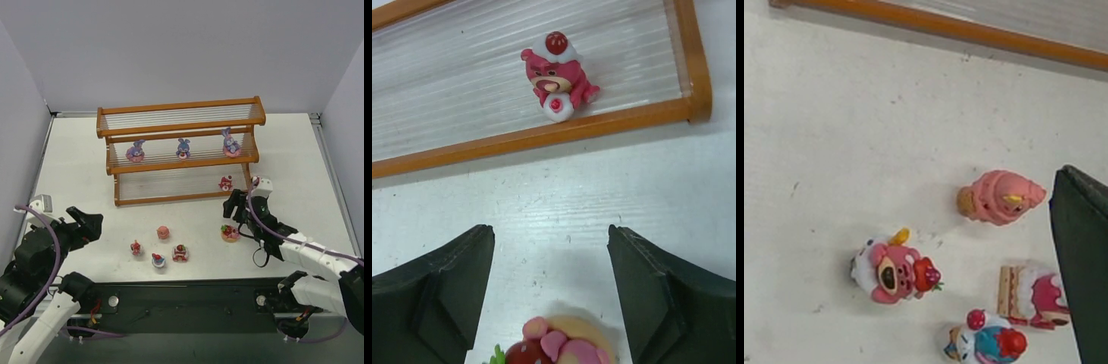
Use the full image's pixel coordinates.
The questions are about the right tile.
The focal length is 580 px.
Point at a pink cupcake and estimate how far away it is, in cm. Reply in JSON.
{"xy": [1003, 195], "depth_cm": 37.6}
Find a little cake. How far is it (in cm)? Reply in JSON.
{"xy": [1037, 294], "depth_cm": 40.5}
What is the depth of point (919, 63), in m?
0.446
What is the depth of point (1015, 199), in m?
0.373
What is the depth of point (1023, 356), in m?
0.427
